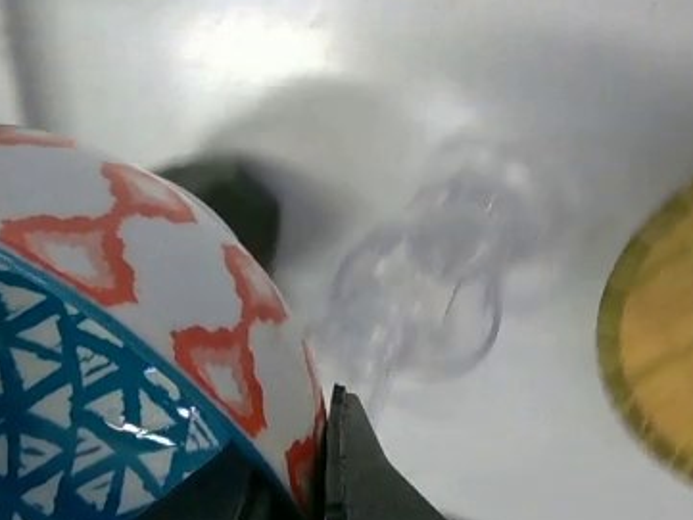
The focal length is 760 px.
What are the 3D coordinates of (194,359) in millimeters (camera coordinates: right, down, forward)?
(-19, 13, 95)

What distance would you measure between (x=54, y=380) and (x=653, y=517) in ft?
1.056

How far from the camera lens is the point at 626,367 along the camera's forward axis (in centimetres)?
32.0

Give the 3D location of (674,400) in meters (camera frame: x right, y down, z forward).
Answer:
(0.142, 0.061, 0.324)

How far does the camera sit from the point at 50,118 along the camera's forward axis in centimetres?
39.2

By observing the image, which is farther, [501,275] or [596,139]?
[501,275]

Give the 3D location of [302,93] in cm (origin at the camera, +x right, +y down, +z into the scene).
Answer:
(-1.9, -7.3, 33.5)

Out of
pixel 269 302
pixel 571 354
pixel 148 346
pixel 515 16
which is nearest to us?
pixel 148 346

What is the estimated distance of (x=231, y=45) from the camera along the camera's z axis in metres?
0.337

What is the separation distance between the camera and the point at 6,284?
16.2cm

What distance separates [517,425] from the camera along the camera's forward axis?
0.380m

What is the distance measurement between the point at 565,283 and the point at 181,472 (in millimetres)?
215

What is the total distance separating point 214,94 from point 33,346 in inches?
8.11

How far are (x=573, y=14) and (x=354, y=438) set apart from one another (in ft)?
0.728

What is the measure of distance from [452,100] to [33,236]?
0.801 ft

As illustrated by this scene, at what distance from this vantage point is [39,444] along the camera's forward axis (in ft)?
0.563

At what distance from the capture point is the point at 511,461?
392mm

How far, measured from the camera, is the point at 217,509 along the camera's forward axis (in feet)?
0.278

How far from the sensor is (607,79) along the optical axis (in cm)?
28.8

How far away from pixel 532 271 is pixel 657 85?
0.093 metres

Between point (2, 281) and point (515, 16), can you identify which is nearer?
point (2, 281)

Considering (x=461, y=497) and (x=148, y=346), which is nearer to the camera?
(x=148, y=346)

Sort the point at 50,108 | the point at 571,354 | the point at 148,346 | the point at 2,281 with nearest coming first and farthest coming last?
the point at 148,346 < the point at 2,281 < the point at 571,354 < the point at 50,108
